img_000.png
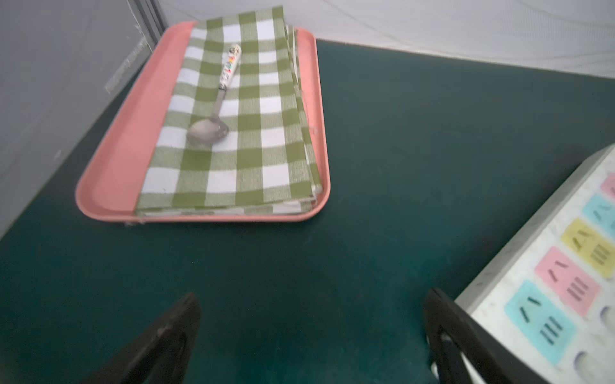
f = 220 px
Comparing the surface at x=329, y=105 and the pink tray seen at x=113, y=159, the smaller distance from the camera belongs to the pink tray seen at x=113, y=159.
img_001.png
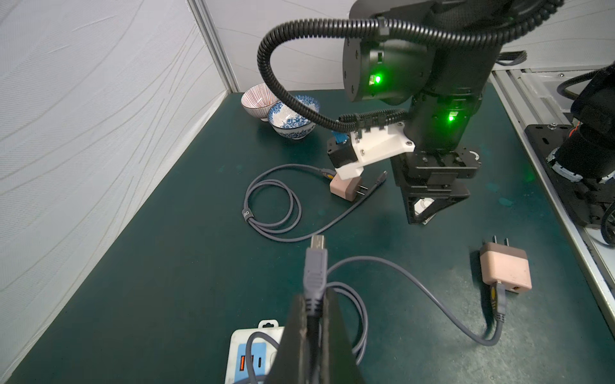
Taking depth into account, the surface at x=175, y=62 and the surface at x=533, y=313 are 78.0 centimetres apart.
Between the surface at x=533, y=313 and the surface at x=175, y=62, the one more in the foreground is the surface at x=533, y=313.
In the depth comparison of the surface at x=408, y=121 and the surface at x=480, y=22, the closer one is the surface at x=480, y=22.
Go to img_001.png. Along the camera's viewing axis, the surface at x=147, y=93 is 47.8 centimetres out.
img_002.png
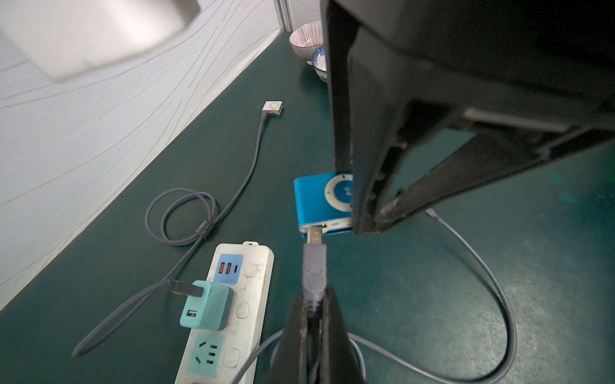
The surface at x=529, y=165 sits 6.5 centimetres from the camera.
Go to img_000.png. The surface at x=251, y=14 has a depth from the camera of 32.1 centimetres.
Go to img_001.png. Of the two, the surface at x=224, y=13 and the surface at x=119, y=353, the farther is the surface at x=224, y=13.
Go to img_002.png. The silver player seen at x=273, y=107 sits 46.5 centimetres from the camera.
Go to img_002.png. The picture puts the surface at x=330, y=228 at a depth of 10.7 centimetres.
